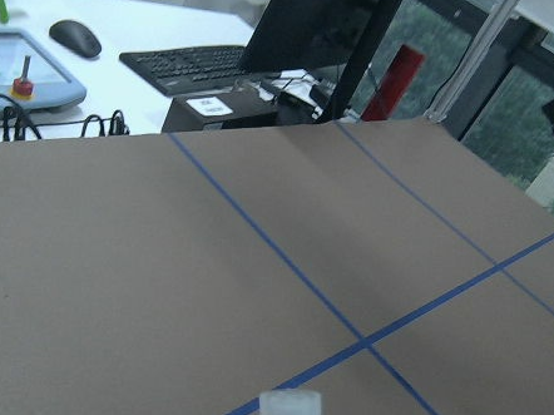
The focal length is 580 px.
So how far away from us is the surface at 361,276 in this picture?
70.0 centimeters
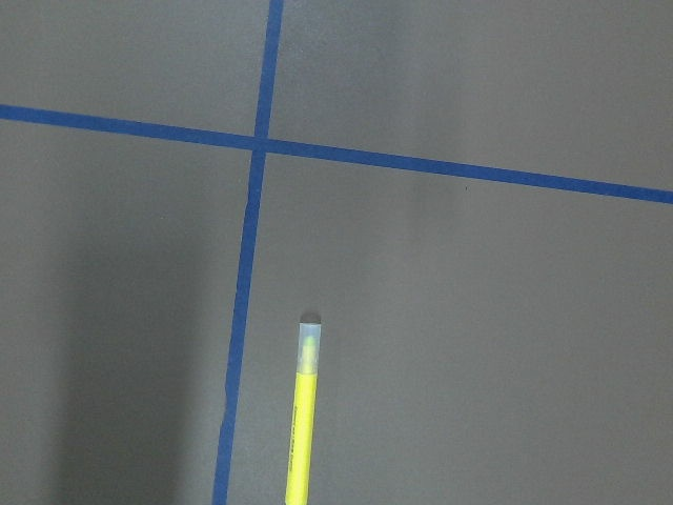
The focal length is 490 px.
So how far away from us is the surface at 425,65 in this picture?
37.4 centimeters
